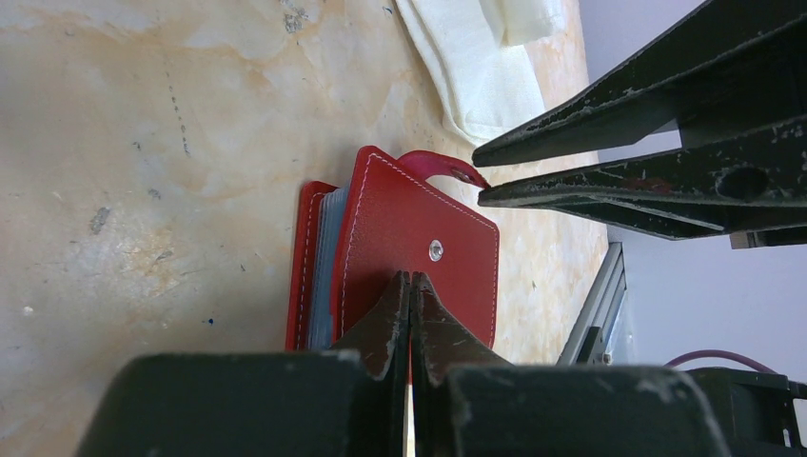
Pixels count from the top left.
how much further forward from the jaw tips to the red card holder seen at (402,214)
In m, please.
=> 0.019 meters
